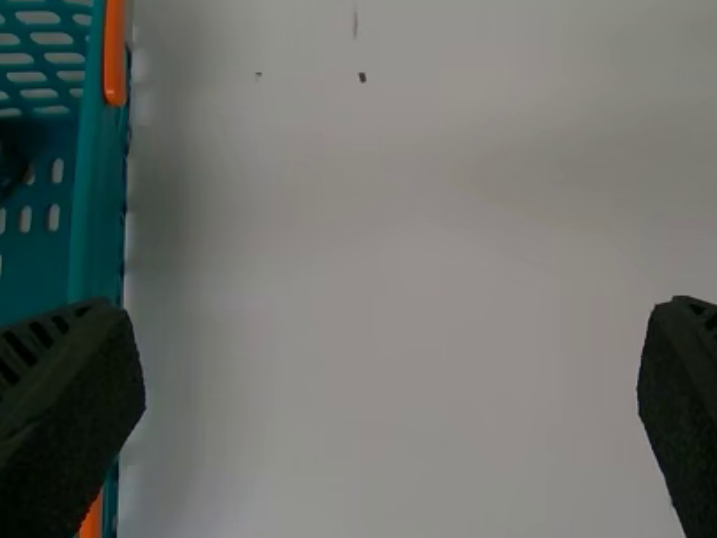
> What's the depth to the spot at pixel [392, 266]?
Options: 0.656 metres | 0.362 metres | 1.191 metres
0.362 metres
> Given the spot at pixel [356, 45] and the spot at pixel [593, 510], return the one closer to the camera.
Options: the spot at pixel [356, 45] | the spot at pixel [593, 510]
the spot at pixel [593, 510]
> From the camera, how far is the spot at pixel [245, 439]?
Options: 0.123 metres | 0.205 metres | 0.073 metres | 0.341 metres
0.341 metres
> Kindly provide the distance between the spot at pixel [356, 45] and the spot at pixel [643, 222].
Options: 0.044 metres | 0.191 metres | 0.092 metres
0.191 metres
> Checking: how far is the spot at pixel [643, 222] from my camera right now?
Options: 0.561 metres | 0.869 metres | 0.362 metres | 1.348 metres
0.362 metres
> What's the z-distance of the spot at pixel [379, 305] from the camera?
Options: 0.356 metres | 0.723 metres
0.356 metres
> the depth at the spot at pixel [174, 161]?
Options: 1.422 metres | 2.734 metres | 0.384 metres | 0.739 metres
0.384 metres
> Find the distance between the spot at pixel [392, 266] and the spot at pixel [245, 439].
Options: 0.112 metres | 0.197 metres | 0.346 metres
0.112 metres
